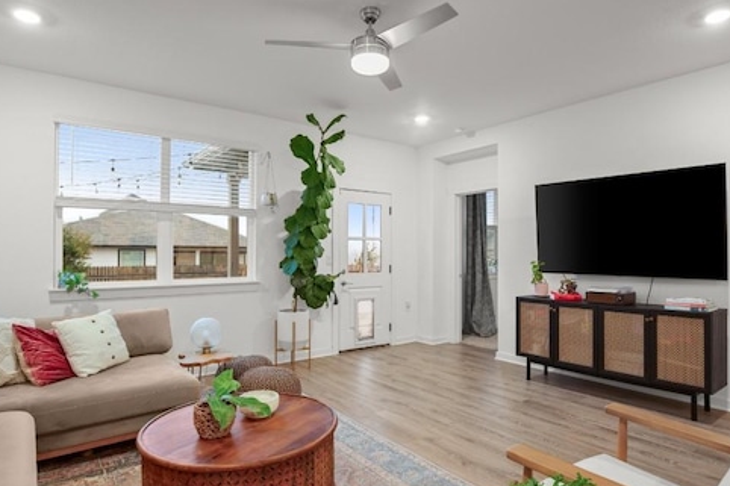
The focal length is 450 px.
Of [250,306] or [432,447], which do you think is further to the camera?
[250,306]

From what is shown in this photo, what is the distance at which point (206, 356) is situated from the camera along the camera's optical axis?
403cm

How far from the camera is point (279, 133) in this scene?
520 cm

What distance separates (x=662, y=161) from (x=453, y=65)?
207 centimetres

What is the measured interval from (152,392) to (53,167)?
234 cm

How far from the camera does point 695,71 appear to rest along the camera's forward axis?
3.80 metres

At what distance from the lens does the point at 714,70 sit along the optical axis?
3.71 m

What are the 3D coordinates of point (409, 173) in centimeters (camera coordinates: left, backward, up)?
(-64, -645, 100)

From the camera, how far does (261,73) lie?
3861 millimetres

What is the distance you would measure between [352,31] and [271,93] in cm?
145

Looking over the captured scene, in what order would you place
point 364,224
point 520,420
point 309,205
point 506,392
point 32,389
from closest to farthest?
1. point 32,389
2. point 520,420
3. point 506,392
4. point 309,205
5. point 364,224

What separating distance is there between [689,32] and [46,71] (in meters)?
5.01

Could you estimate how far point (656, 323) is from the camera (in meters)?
3.58

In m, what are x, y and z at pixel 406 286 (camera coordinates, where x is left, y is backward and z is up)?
(-0.59, -6.38, -0.62)

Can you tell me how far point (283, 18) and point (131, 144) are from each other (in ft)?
7.50

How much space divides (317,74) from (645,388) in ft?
13.3

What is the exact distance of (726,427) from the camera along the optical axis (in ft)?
10.6

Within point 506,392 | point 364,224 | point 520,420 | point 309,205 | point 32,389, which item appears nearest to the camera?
point 32,389

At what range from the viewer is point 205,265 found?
4.77m

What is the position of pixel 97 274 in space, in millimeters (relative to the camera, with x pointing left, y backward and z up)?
(2488, -4186, -297)

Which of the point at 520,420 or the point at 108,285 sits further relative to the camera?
the point at 108,285

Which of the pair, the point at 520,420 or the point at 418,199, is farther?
the point at 418,199

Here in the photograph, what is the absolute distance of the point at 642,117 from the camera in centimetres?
412
